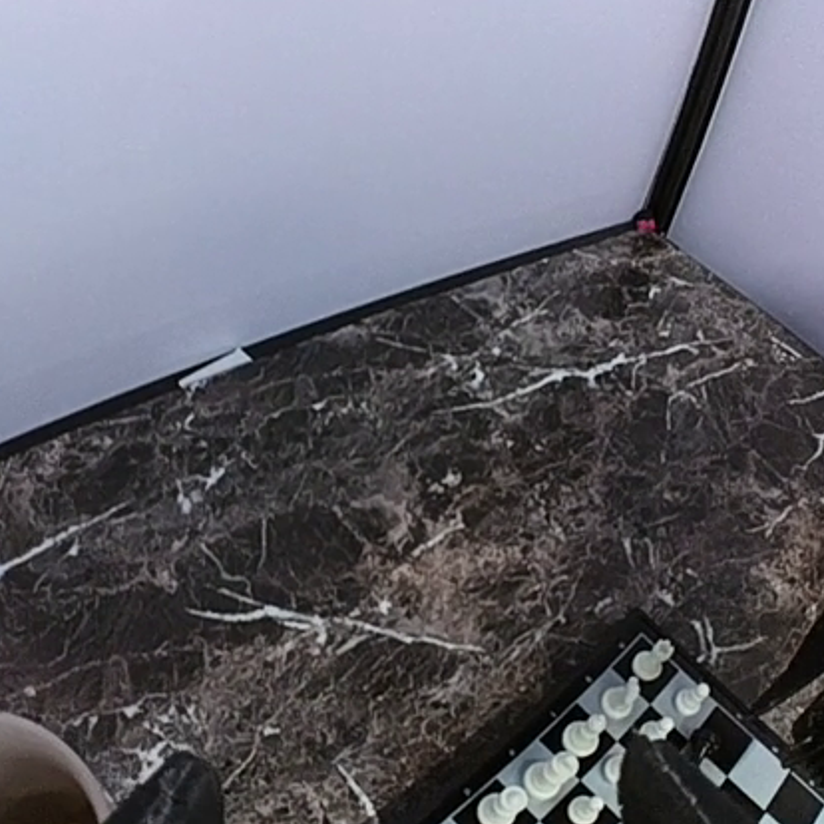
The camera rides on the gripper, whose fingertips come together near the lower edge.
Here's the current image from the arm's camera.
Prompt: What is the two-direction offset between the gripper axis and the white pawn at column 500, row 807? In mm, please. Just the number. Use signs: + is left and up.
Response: -42, -200

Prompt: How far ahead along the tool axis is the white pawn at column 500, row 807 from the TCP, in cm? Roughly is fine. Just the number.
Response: 13

